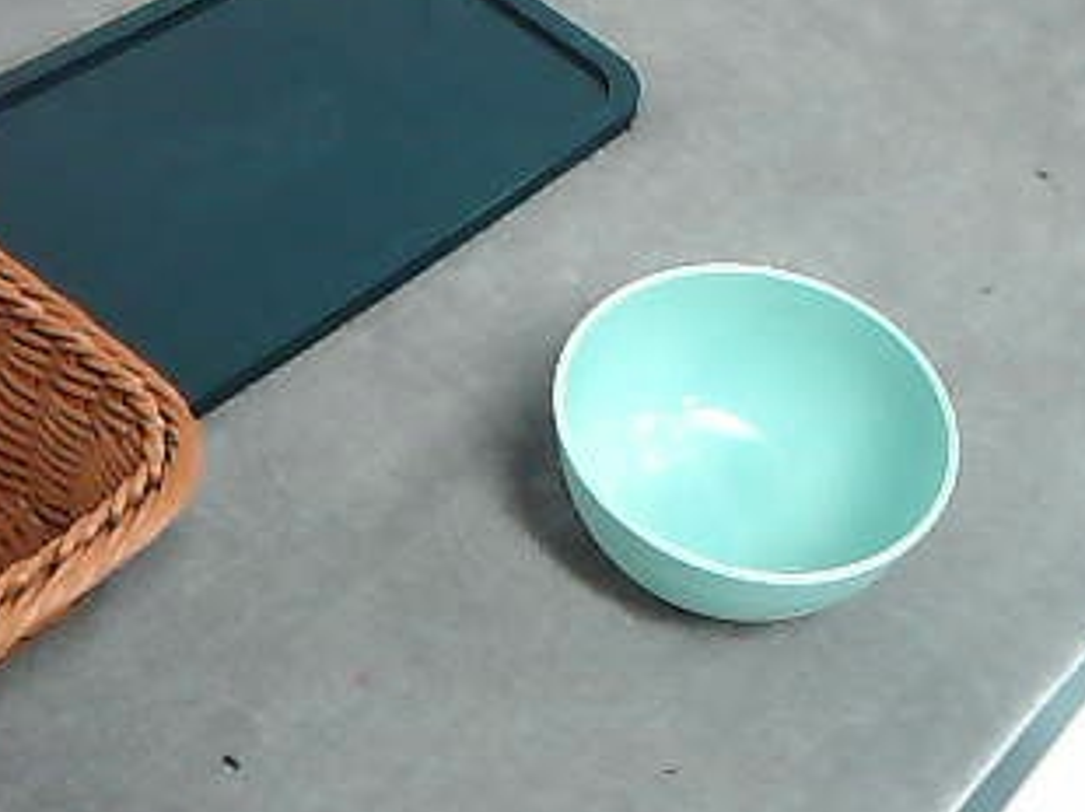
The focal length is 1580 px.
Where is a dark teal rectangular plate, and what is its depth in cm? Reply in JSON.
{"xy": [257, 152], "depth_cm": 57.2}
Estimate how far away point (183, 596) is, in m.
0.462
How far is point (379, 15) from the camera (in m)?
0.628
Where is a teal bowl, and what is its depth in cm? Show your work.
Position in the image: (754, 432)
Endpoints: (564, 473), (949, 403)
Size in the image = √((949 - 564)² + (473 - 403)²) = 391 px
True size ≈ 11.6 cm
Depth = focal length × true size / size in the image = 1580 × 11.6 / 391 = 46.9 cm
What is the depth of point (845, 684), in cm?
47.5
